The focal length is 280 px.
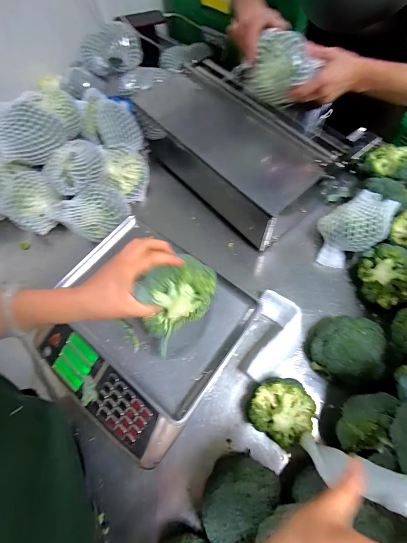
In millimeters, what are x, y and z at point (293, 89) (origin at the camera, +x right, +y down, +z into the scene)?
(176, -359, 512)

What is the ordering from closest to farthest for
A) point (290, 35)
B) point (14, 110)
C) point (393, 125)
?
point (290, 35) < point (14, 110) < point (393, 125)

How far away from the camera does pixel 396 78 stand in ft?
1.568

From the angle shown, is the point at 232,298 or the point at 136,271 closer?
the point at 136,271

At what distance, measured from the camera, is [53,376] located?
59.4 centimetres

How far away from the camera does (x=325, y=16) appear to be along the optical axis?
662 millimetres

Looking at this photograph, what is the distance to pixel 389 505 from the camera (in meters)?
0.307

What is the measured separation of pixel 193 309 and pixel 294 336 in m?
0.238

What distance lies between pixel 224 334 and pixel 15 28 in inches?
38.63

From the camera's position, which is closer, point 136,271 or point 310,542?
point 310,542

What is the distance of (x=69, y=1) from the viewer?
2.247ft

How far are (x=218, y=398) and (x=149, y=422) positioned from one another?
0.459ft

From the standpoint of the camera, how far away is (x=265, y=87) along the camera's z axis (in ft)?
1.799

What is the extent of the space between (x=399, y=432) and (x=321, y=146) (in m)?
0.531

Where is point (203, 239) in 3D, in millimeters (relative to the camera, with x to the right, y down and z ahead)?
(2, -86, 707)

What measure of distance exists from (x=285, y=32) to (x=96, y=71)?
22.52 inches

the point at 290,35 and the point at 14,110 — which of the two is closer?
the point at 290,35

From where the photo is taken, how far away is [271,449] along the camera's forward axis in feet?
1.715

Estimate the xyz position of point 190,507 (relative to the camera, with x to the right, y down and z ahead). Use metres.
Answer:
(-0.020, 0.389, 0.511)

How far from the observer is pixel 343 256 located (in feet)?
2.135

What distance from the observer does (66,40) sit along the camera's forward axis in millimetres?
738

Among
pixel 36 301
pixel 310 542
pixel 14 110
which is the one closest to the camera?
pixel 310 542

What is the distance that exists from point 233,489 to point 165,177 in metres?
0.691
